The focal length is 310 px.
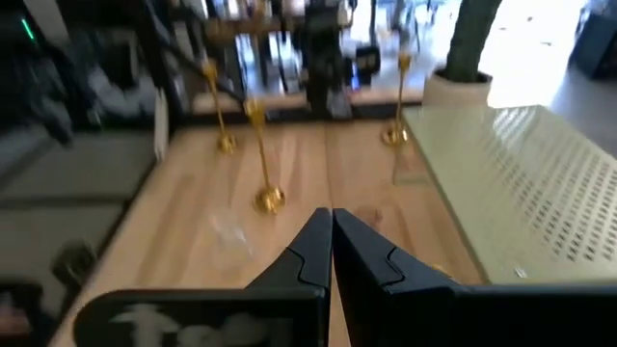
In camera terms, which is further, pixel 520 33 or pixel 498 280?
pixel 520 33

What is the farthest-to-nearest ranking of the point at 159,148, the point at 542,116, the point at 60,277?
the point at 159,148 → the point at 542,116 → the point at 60,277

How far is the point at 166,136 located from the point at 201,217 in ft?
0.952

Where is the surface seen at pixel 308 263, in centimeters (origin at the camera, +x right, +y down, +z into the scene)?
(0.0, 2.0, 6.7)

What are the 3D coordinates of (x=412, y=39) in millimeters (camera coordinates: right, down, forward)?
(1170, -1479, 3472)

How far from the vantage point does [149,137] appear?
30.95 inches

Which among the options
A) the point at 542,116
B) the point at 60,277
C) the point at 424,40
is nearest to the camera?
the point at 60,277

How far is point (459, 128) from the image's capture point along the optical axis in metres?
0.465

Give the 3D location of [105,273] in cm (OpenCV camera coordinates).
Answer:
(-30.9, 15.6, 47.5)

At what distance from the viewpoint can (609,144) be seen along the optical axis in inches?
79.20

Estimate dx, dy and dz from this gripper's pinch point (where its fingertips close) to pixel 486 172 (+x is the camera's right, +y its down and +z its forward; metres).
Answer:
(0.212, -0.018, 0.278)

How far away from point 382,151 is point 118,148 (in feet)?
2.057

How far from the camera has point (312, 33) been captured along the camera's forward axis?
0.575 m

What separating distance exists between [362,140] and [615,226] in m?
0.472

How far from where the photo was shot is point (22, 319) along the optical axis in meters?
0.408

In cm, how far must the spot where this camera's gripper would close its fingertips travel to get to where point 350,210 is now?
45.4

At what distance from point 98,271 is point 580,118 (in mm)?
2996

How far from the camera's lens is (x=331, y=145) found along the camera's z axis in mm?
716

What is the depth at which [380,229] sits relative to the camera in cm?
51.6

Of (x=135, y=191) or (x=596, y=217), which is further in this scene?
(x=135, y=191)

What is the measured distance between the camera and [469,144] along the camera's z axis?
1.425ft

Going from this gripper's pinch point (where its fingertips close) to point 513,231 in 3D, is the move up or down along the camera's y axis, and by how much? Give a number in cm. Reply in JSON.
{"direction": "down", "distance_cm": 4.2}

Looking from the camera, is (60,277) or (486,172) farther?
(60,277)

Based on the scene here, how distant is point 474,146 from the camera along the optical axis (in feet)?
1.416

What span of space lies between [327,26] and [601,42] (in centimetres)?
337.0

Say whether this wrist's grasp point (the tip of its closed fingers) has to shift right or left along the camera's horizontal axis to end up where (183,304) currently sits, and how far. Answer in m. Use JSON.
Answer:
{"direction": "left", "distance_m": 0.024}

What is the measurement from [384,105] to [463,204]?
522 millimetres
